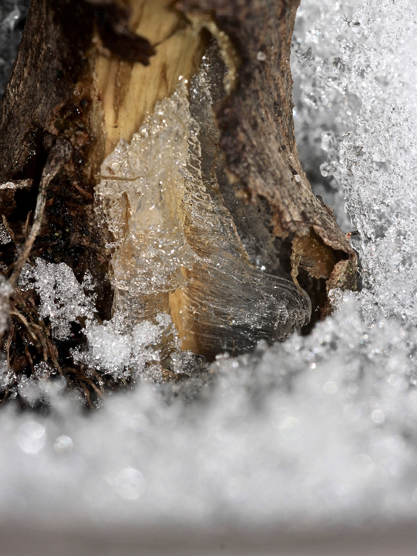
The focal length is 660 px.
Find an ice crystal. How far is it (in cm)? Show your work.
Pixel: (188, 235)
Edge pixels: (146, 121), (230, 350)
Apparent size = sqrt((230 - 146)**2 + (350 - 121)**2) = 244 px
Actual size ~ 2.5 cm
Depth = focal length * actual size / apparent size = 660 * 2.5 / 244 = 6.8 cm
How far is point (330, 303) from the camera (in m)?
0.071
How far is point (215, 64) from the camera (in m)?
0.062
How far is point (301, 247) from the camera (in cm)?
6.8
